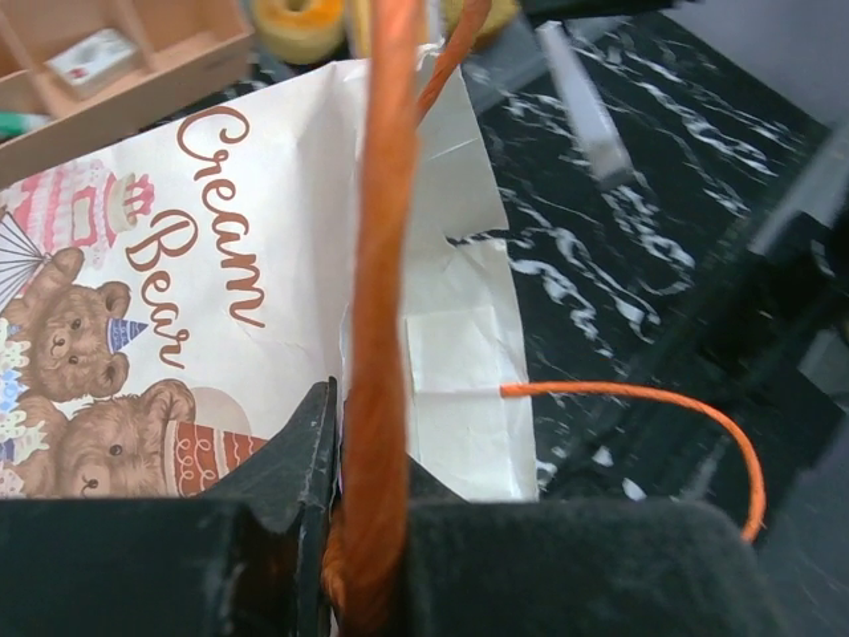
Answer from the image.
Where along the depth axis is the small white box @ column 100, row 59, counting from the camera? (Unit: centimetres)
The camera is 41.0 cm from the small white box @ column 100, row 59.
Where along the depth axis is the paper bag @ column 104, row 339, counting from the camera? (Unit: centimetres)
The camera is 19.3 cm from the paper bag @ column 104, row 339.
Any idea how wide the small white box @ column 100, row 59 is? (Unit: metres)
My estimate is 0.035 m.
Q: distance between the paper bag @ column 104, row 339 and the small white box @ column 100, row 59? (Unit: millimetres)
307 mm
